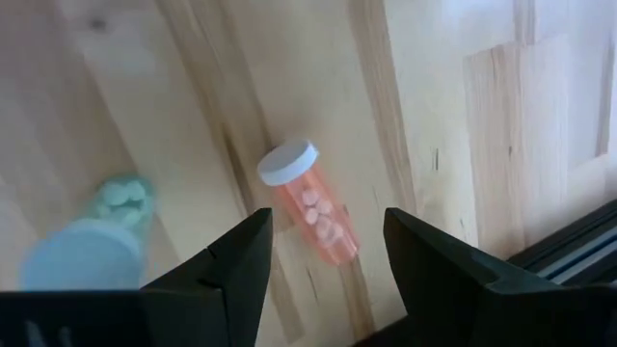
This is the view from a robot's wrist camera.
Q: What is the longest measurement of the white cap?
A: Approx. 1.2in
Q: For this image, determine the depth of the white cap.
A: Approx. 6.2in
